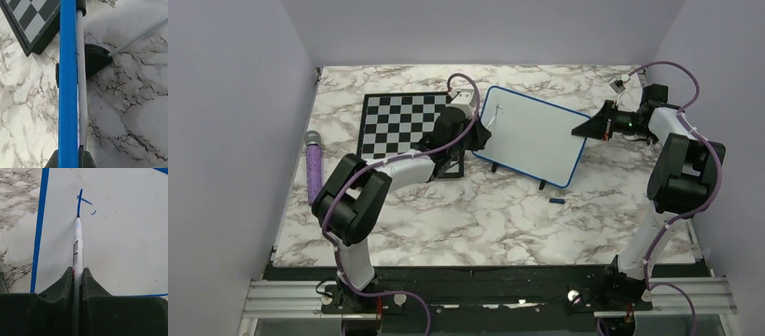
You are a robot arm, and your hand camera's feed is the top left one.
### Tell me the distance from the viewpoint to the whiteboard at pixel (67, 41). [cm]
11.5 centimeters

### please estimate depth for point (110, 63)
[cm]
36.0 centimeters

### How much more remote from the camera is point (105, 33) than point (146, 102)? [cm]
8.2 centimeters

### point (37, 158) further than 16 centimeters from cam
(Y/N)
Y

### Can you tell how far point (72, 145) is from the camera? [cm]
9.5 centimeters

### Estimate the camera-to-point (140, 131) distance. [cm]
29.5 centimeters

